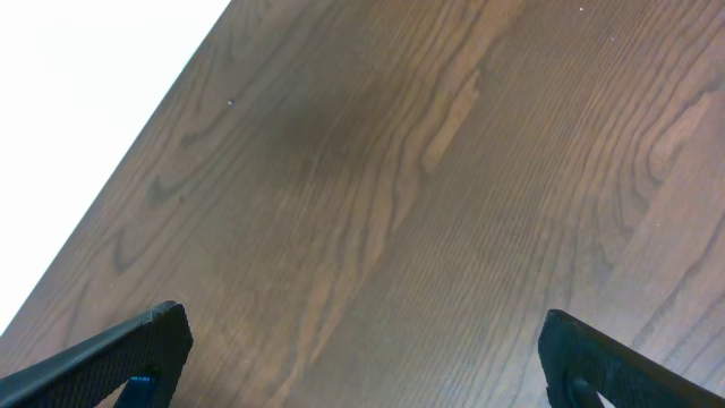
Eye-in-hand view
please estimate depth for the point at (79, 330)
17.2 inches from the camera.
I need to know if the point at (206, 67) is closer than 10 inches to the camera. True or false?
False.
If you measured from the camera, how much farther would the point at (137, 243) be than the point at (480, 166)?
Around 3.2 inches, I think.
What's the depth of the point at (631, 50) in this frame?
Its depth is about 13.7 inches.
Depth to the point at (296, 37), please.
17.8 inches from the camera.
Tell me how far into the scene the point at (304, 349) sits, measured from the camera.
I'd say 14.4 inches.
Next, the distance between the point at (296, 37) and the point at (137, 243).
The distance is about 12.5 inches.
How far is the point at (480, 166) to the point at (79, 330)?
Estimated: 19.7 inches.
